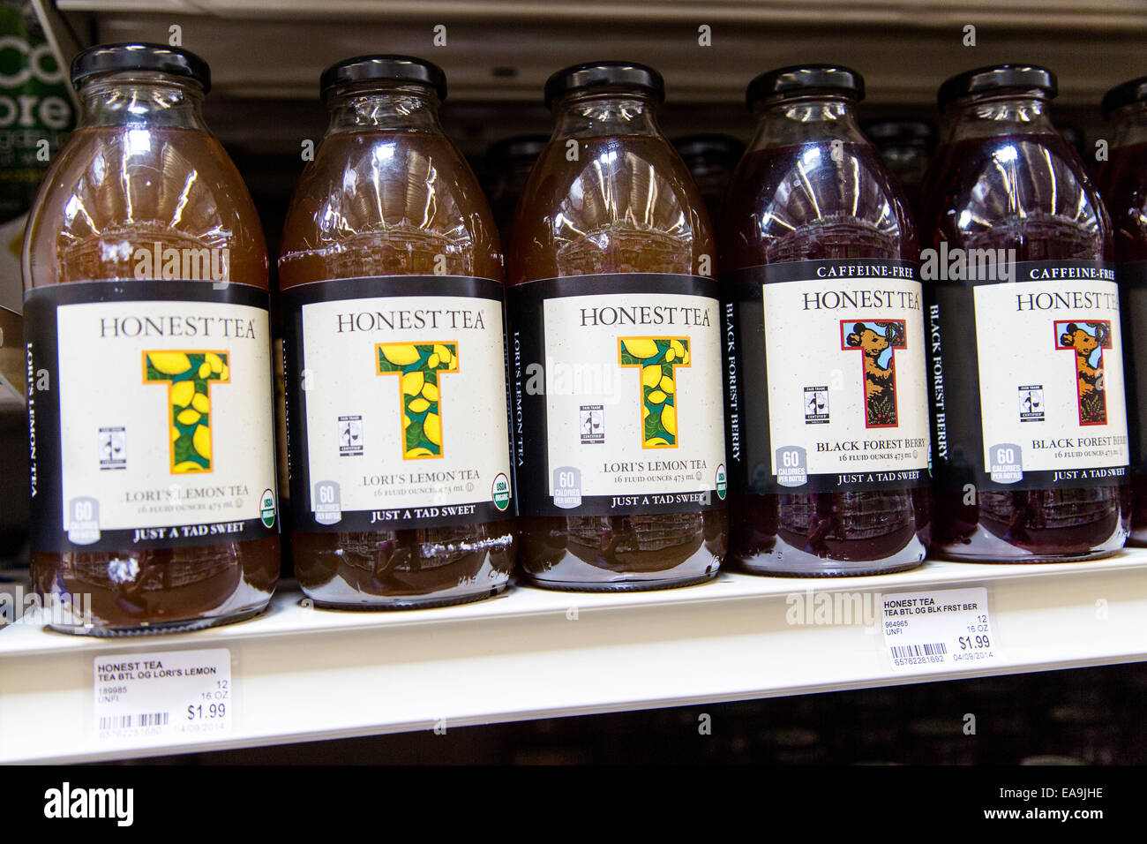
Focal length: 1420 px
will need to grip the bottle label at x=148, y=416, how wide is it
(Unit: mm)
72
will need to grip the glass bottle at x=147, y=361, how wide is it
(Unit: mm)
71
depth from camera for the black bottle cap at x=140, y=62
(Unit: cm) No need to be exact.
44
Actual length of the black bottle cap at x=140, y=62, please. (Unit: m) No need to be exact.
0.04
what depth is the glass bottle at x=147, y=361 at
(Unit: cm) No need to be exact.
42
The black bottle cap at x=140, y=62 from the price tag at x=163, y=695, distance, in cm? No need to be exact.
19
